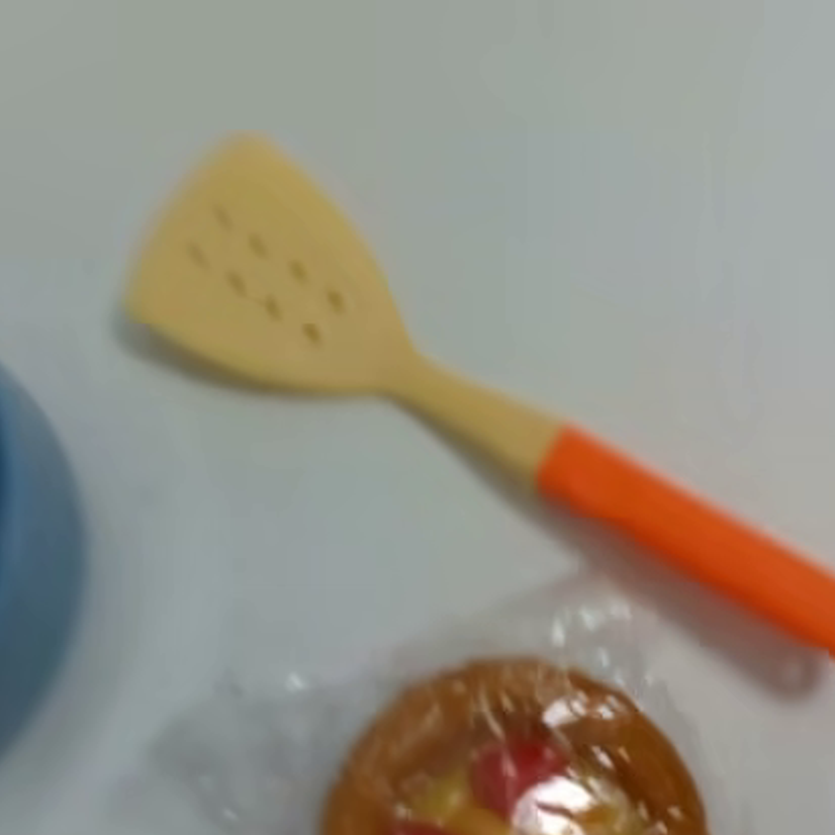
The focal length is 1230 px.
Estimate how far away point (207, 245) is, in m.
0.283
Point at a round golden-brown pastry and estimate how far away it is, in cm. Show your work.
Location: (512, 817)
Edge pixels: (324, 814), (704, 814)
Apparent span = 704 − 324 = 380 px
Real span ≈ 7.1 cm
Distance = focal length × real span / apparent span = 1230 × 7.1 / 380 = 23.0 cm
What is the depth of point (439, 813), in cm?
23.0
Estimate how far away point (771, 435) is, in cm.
25.6
